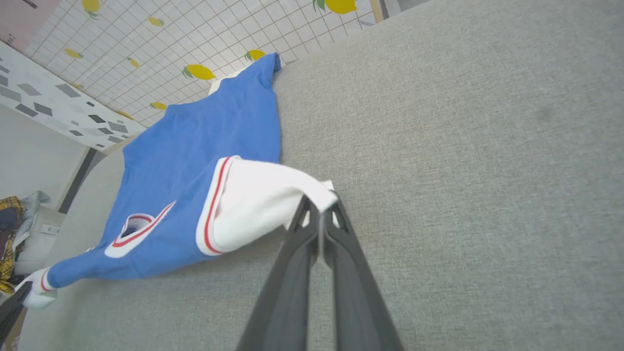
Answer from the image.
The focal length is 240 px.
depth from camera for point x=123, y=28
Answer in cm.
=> 78.9 cm
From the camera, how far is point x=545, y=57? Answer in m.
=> 0.193 m
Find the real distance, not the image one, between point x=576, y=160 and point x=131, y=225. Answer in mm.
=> 425 mm
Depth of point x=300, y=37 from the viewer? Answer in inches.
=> 31.8 in
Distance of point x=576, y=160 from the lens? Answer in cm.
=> 15.3 cm
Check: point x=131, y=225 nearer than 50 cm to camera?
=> yes
